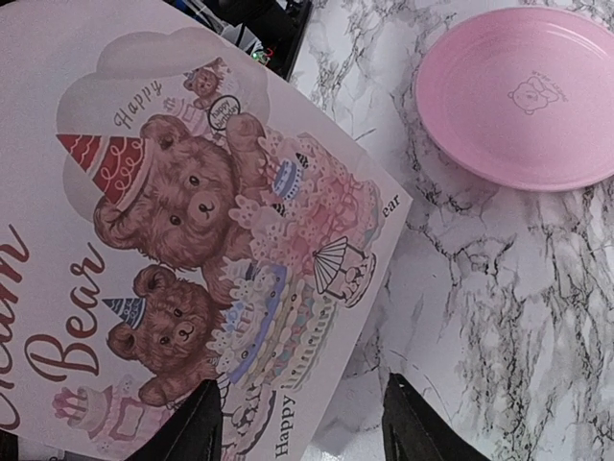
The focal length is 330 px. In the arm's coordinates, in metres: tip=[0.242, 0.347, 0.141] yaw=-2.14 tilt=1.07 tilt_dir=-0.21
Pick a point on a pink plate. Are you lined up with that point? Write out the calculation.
Pink plate: pixel (514, 86)
Spot straight below the gripper: (412, 389)
Offset right in the image ≈ 0.136 m
Offset up in the image ≈ 0.206 m
Image right, in the arm's axes = (cos(yaw), sin(yaw)) = (cos(-2.14), sin(-2.14)) = (-0.539, -0.842)
Image up, in the arm's axes = (-sin(yaw), cos(yaw)) = (0.842, -0.539)
Move = offset right × image right + offset up × image up = 0.136 × (-0.539, -0.842) + 0.206 × (0.842, -0.539) = (0.100, -0.226) m
New position = tip + move = (0.242, 0.347) + (0.100, -0.226) = (0.342, 0.121) m
Distance to move = √(0.100² + (-0.226)²) = 0.247 m
Lined up (within 0.02 m)? 0.247 ≥ 0.02, so no
